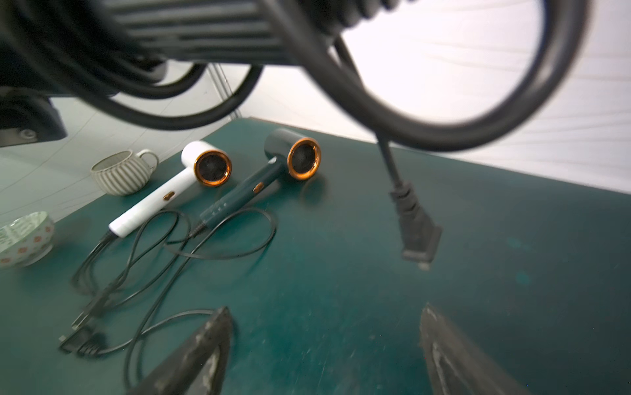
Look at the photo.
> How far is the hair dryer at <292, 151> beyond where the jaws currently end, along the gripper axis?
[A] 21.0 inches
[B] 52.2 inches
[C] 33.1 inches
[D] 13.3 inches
[D] 13.3 inches
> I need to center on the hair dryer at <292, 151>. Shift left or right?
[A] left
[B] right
[A] left
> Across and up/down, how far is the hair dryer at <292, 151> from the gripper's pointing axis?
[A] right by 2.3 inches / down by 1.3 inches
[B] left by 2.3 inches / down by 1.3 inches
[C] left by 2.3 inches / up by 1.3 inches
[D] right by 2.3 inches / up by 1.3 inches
[B] left by 2.3 inches / down by 1.3 inches
